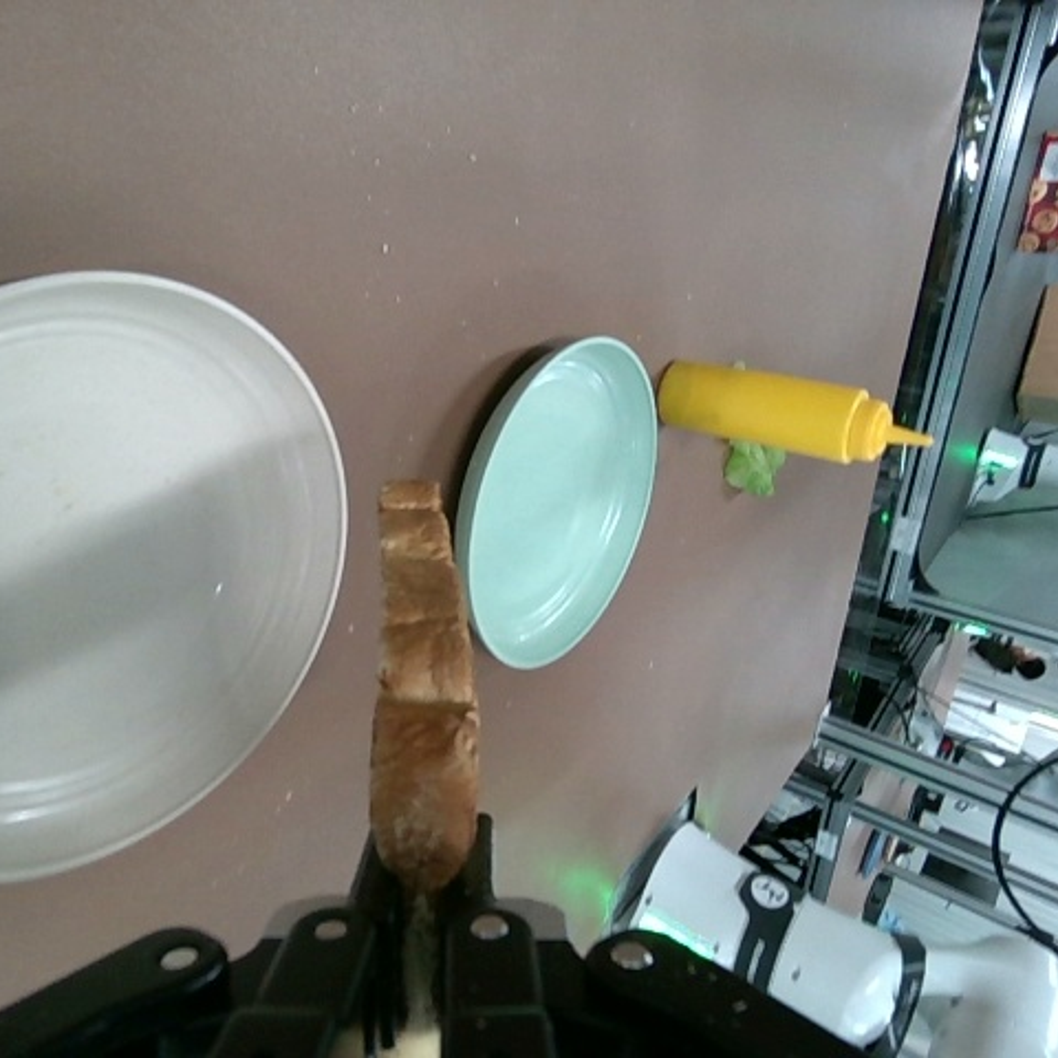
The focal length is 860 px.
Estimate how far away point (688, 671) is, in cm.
86.0
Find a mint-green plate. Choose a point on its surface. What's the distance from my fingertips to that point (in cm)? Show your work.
Where the fingertips would meet: pixel (429, 860), depth ≈ 16.4 cm
Mint-green plate: pixel (556, 490), depth ≈ 53.4 cm
Ahead = object depth - fingertip depth = 53.4 - 16.4 = 37.0 cm
Right of the fingertips ≈ 5.6 cm
Down from the fingertips ≈ -9.2 cm
Total distance = √(ahead² + right² + down²) = √(37.0² + 5.6² + (-9.2)²) = 38.5 cm
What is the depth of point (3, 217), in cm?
24.8
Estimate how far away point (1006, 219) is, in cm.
179.1
